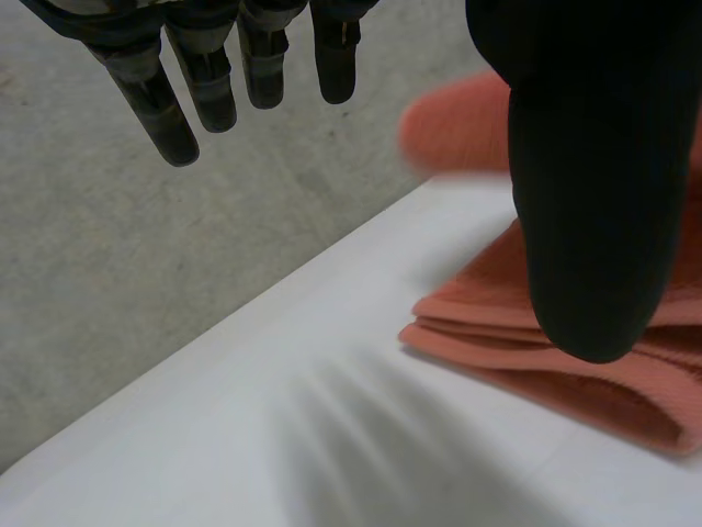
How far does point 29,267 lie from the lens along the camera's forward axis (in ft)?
1.82

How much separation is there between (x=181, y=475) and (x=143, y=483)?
0.05m

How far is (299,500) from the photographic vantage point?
23.6 cm

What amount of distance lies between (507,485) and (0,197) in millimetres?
644

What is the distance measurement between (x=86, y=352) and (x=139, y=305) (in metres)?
0.09

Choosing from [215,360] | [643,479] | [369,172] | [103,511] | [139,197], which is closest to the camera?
[643,479]

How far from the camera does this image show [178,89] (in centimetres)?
59.4

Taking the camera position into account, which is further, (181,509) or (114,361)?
(114,361)

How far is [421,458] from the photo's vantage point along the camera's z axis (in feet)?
0.72

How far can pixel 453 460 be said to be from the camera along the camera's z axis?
0.685 feet

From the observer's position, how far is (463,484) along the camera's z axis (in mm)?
195

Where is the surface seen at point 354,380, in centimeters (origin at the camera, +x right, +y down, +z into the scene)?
(0.2, 8.3, 31.6)

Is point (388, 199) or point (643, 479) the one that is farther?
point (388, 199)

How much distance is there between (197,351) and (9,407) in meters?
0.26

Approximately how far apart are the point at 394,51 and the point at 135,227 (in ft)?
1.63

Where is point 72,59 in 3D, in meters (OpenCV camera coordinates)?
(-0.358, -0.266, 0.547)

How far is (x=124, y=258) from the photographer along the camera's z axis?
0.60 metres

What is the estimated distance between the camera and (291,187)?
675mm

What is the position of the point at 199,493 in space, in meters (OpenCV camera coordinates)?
(-0.102, 0.152, 0.286)

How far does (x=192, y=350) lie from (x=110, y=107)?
1.132ft

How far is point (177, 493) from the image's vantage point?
0.983ft

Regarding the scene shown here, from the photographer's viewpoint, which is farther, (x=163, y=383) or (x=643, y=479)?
(x=163, y=383)

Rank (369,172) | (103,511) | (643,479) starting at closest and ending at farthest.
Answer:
(643,479) → (103,511) → (369,172)
